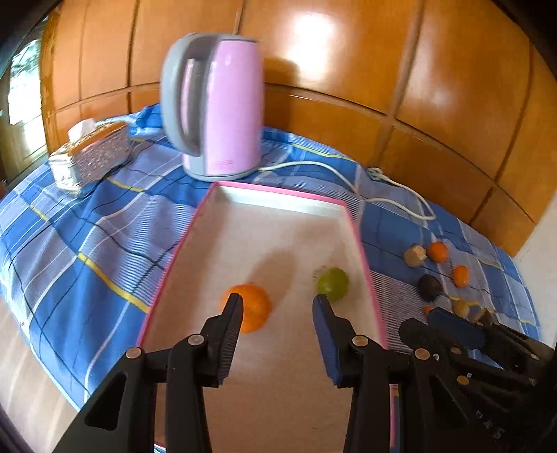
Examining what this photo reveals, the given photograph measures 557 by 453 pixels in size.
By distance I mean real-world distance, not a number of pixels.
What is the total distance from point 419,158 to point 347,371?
0.546m

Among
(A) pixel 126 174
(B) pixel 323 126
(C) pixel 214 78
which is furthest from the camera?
(B) pixel 323 126

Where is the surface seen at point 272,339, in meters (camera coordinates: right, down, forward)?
(-0.004, 0.083, 0.170)

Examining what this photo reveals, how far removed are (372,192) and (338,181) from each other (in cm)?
7.8

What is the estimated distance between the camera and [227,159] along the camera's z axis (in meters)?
0.313

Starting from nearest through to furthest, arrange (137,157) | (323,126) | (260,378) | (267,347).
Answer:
(260,378) < (267,347) < (137,157) < (323,126)

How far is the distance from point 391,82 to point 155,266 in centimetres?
55.1

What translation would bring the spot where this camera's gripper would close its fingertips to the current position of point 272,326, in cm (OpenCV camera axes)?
(-0.4, 3.9, 4.8)

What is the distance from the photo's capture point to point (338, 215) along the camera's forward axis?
294mm

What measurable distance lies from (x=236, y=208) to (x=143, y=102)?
0.567 meters

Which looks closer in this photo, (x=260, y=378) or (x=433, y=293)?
(x=260, y=378)

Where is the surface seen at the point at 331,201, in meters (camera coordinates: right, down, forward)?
(0.078, -0.058, 0.290)

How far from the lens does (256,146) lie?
13.41 inches

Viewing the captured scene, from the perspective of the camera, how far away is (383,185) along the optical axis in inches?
17.29

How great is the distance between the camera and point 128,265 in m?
0.193

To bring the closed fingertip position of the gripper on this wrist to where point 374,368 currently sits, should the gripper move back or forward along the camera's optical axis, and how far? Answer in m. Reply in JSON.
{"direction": "back", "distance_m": 0.071}

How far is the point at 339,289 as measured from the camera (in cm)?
18.9

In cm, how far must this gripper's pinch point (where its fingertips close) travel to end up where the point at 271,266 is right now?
9.8

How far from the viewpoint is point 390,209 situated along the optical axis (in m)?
0.347

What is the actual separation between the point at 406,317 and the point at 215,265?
228 mm

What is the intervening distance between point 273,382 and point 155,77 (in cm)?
74.5

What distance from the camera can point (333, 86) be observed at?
1.215 feet

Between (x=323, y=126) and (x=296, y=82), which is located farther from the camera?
(x=323, y=126)

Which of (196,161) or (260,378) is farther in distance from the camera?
(196,161)

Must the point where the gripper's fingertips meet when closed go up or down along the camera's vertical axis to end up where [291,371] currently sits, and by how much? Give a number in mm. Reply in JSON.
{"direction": "down", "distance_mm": 70}

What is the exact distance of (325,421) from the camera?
121 millimetres

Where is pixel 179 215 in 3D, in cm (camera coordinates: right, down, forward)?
(-13.0, -3.7, 26.5)
